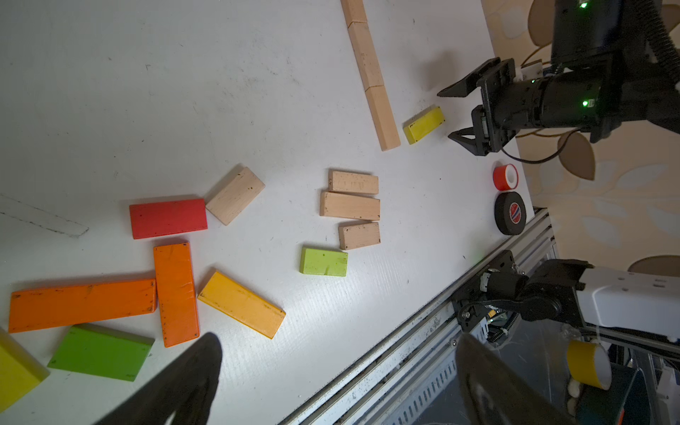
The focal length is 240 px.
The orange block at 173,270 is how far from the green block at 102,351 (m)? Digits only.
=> 0.08
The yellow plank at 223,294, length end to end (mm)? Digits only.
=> 87
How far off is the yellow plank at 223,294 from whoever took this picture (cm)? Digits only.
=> 24
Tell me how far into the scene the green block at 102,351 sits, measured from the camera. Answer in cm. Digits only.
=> 20
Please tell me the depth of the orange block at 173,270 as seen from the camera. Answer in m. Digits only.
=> 0.22
